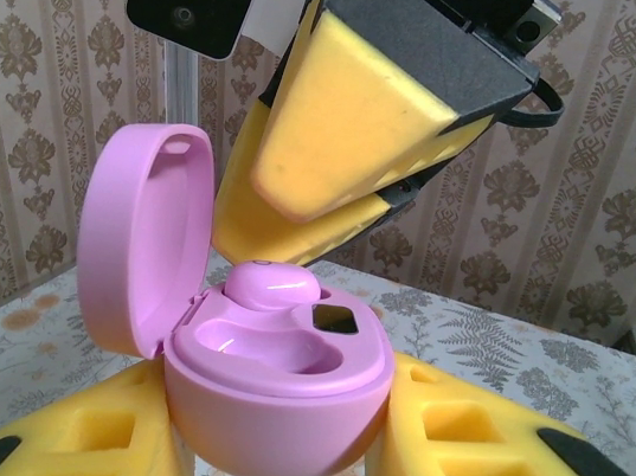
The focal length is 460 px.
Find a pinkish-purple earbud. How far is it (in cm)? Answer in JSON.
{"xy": [270, 281], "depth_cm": 9.6}
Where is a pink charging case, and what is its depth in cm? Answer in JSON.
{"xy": [241, 425], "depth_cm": 6.3}
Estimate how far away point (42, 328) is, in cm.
53.2
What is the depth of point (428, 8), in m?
0.11
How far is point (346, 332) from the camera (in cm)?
8.4
